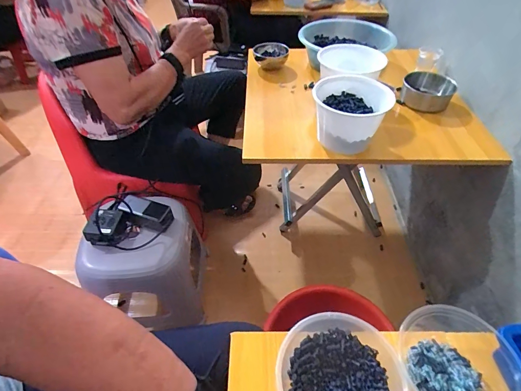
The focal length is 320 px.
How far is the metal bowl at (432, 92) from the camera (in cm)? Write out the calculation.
Opposite edges: (400, 90), (457, 90)
True span ≈ 15.4 cm
Apparent span = 457 - 400 = 57 px
Distance = focal length · true span / apparent span = 320 · 15.4 / 57 = 86.5 cm
